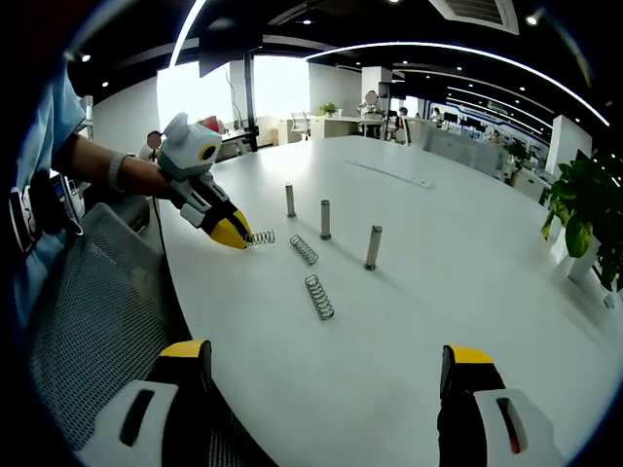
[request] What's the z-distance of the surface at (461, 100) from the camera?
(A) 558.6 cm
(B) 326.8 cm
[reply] (B)
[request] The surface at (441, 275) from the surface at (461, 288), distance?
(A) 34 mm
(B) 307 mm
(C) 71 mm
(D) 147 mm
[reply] (A)
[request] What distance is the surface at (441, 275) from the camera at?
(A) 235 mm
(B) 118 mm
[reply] (A)
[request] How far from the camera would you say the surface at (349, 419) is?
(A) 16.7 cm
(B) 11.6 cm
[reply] (B)
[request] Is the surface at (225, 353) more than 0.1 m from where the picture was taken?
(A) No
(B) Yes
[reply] (B)
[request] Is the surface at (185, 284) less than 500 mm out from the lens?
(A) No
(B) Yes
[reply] (B)
